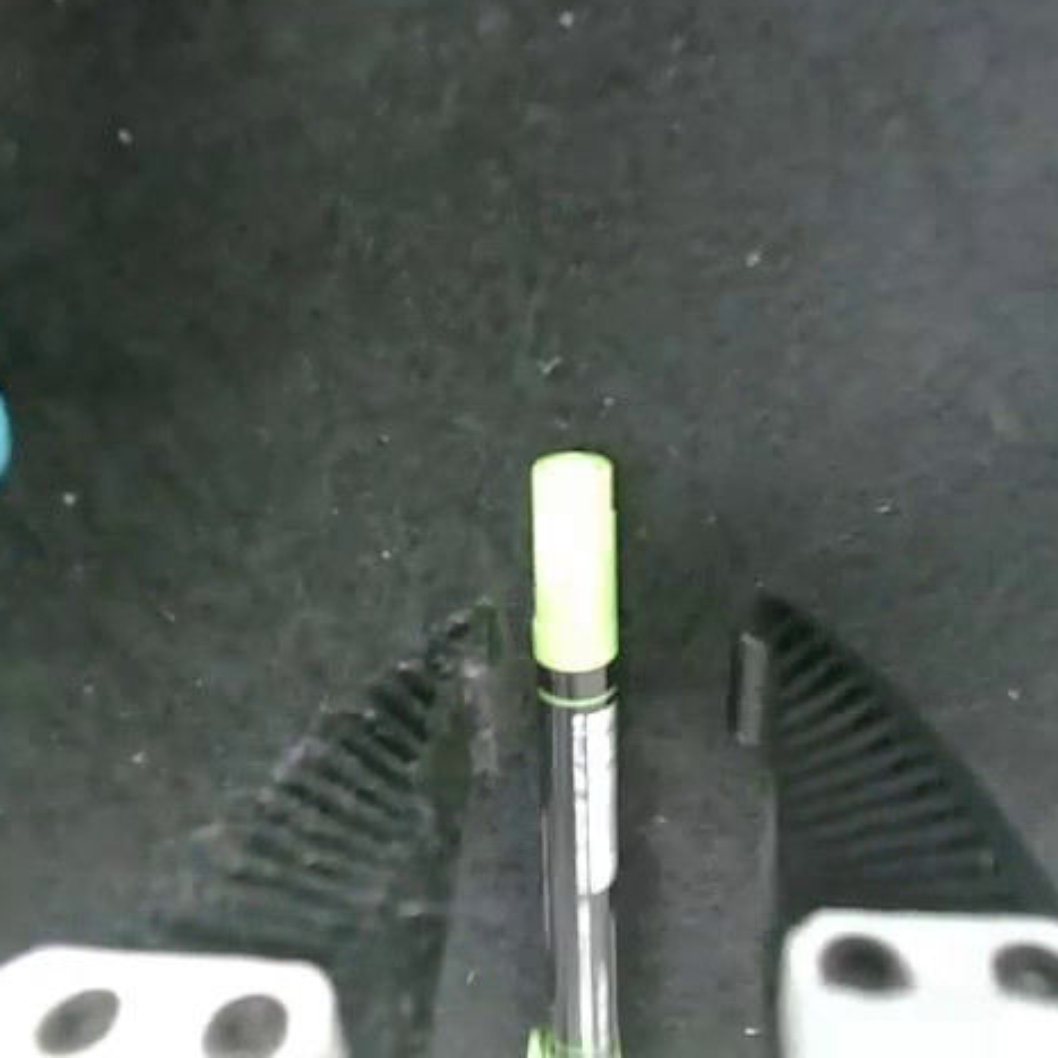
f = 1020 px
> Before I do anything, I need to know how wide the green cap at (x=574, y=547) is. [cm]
~1.0 cm.
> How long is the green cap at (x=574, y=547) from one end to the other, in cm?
~2.7 cm.
